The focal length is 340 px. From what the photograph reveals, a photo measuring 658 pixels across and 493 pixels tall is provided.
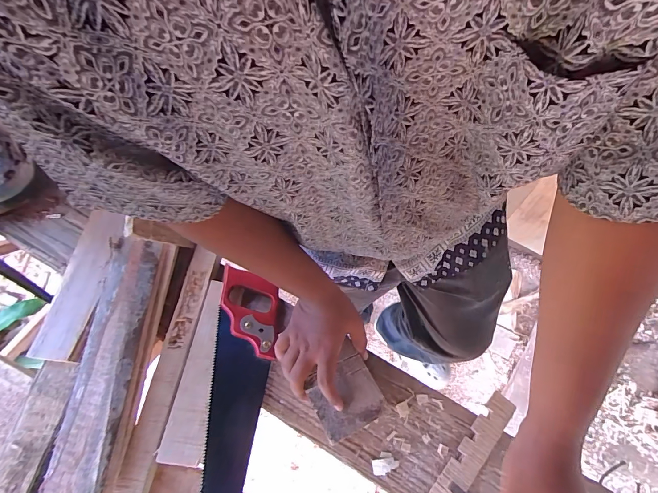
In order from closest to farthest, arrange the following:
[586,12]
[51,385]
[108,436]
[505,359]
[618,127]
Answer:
1. [586,12]
2. [618,127]
3. [108,436]
4. [51,385]
5. [505,359]

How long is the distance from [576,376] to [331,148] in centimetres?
26.9

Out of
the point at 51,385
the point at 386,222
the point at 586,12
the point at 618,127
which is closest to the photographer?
the point at 586,12

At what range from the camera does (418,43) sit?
0.203 meters

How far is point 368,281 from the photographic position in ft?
1.849

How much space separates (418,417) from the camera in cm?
49.0

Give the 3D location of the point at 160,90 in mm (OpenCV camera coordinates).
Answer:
(-95, -88, 208)

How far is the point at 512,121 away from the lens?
0.208 metres

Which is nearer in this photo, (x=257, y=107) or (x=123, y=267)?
(x=257, y=107)

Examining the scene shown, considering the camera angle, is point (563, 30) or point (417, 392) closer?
point (563, 30)

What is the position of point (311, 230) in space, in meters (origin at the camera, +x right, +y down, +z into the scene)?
(-0.017, -0.015, 0.362)

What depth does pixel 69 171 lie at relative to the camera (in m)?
0.294

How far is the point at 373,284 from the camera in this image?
0.565m

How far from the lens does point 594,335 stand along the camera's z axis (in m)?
0.257

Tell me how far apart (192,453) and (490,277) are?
50.4cm

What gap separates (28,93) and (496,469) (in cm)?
61.6

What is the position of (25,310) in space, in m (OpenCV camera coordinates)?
(-1.130, 0.248, 1.353)

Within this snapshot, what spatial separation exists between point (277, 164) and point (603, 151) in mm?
224

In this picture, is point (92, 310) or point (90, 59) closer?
point (90, 59)

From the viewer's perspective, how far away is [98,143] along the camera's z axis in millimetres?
237

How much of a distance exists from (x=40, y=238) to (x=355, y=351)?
595 millimetres

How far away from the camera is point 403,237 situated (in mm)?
354

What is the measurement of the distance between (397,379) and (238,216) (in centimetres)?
34.5
